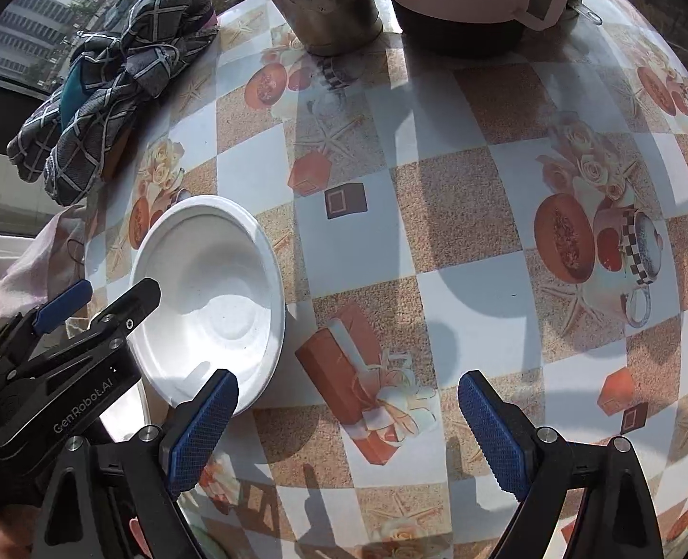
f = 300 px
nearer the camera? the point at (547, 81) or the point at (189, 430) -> the point at (189, 430)
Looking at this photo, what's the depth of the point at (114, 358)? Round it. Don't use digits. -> three inches
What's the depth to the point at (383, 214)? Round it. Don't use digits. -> seven inches
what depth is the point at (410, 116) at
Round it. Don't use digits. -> seven inches
